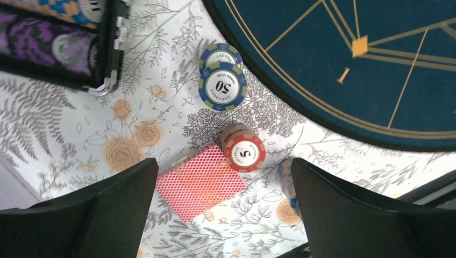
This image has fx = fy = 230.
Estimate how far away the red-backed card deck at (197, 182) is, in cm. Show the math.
Real size ≈ 6.5 cm
Edges: (183, 160), (213, 206)
Size in pixels = √((213 - 183)² + (206 - 160)²) = 55 px
Distance = focal length × real size / size in pixels = 230 × 6.5 / 55 = 27.2 cm
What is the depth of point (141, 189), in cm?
11.9
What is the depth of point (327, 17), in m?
0.233
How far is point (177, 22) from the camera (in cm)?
23.5
